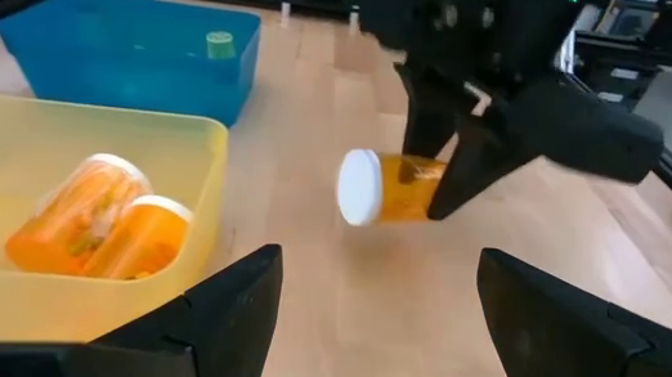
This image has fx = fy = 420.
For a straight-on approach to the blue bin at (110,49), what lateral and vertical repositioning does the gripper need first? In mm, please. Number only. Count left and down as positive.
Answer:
(194, -52)
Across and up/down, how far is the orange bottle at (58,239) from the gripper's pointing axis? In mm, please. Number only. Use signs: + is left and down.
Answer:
(152, 36)
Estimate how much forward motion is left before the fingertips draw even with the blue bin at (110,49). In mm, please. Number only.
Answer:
245
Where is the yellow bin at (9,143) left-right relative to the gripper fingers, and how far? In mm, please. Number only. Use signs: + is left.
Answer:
223
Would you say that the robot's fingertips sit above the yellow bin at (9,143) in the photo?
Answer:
no
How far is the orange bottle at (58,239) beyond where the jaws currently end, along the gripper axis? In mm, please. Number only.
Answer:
88
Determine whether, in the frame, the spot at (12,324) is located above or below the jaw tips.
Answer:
below
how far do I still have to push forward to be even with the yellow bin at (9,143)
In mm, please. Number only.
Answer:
159
